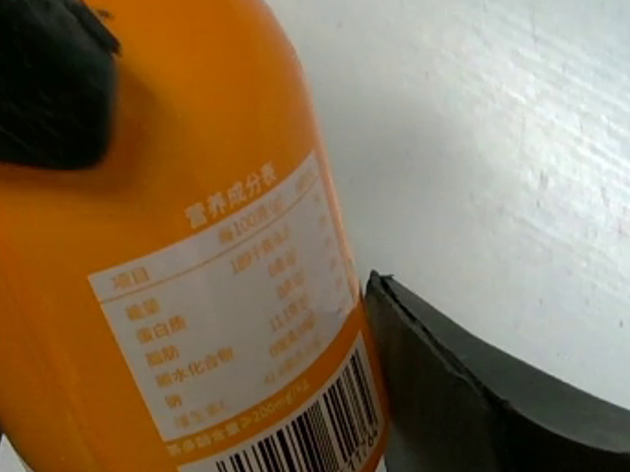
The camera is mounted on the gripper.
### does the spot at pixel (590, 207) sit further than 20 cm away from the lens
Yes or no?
Yes

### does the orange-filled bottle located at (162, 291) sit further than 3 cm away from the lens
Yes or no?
Yes

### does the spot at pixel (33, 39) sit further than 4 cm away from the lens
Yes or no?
Yes

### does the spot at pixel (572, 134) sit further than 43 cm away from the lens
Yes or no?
No

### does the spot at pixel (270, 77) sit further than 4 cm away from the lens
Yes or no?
Yes

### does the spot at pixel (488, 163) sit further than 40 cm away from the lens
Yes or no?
No

